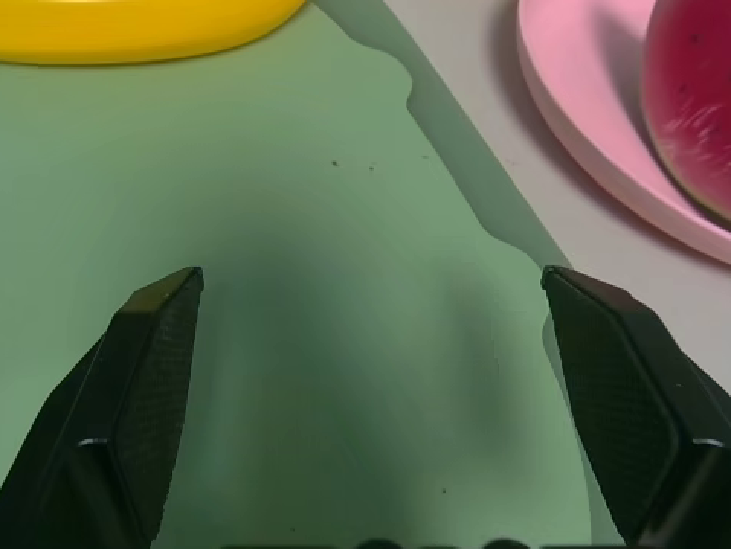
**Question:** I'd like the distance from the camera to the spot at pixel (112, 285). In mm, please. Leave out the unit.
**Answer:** 170

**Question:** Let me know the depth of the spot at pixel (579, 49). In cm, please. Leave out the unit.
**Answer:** 26.4

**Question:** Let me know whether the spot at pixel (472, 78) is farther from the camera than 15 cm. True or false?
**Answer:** true

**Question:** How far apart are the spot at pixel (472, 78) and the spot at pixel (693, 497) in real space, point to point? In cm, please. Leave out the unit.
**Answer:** 20.0

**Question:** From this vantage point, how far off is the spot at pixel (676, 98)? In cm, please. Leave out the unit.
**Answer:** 22.4

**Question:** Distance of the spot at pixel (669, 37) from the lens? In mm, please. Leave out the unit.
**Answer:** 224

